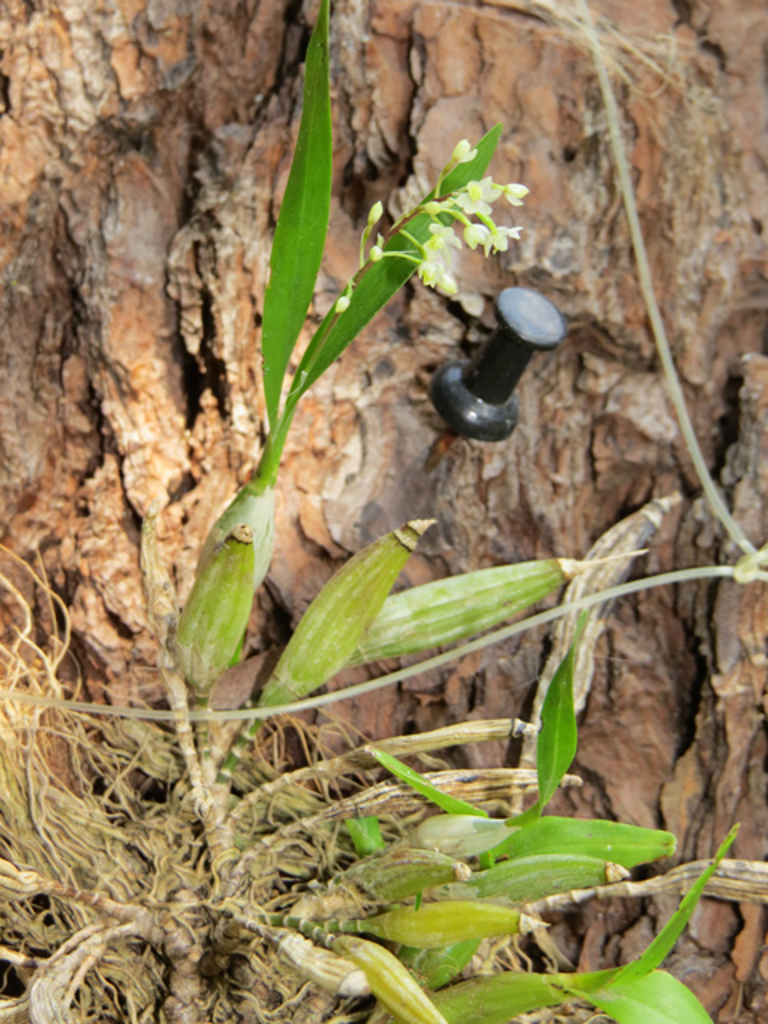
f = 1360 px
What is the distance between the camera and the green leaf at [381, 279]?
118mm

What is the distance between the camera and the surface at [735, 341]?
152mm

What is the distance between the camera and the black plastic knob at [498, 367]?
135mm

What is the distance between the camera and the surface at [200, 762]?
127mm

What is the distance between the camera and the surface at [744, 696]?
137mm

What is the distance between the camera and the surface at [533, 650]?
142mm

